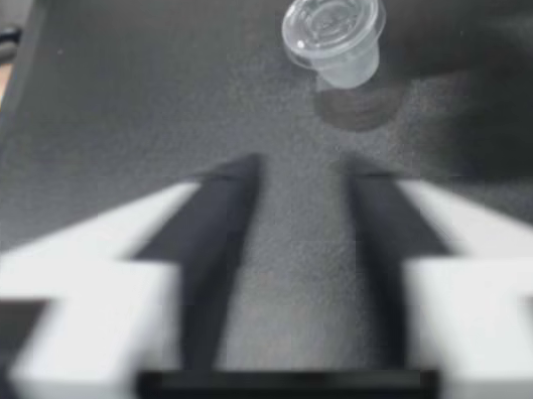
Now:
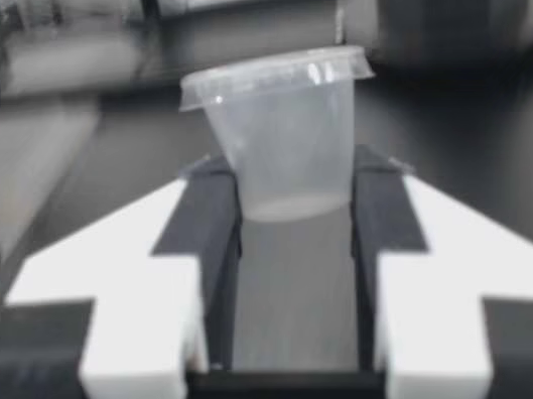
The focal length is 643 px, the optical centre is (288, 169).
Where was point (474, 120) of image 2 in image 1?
out of view
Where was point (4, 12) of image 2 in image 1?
out of view
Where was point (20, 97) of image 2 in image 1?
out of view
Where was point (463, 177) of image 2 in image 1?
out of view
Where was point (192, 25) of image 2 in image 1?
out of view
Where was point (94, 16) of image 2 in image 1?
out of view
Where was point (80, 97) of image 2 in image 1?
out of view
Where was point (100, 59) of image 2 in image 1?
out of view
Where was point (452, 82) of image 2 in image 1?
out of view
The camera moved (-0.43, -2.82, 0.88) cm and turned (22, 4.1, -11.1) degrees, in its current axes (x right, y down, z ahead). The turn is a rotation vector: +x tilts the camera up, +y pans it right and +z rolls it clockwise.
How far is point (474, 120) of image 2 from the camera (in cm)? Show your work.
Match in image 1: out of view, so can't triangulate
Depth: about 45.9 cm
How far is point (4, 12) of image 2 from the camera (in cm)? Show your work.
Match in image 1: out of view, so can't triangulate
Depth: about 73.6 cm
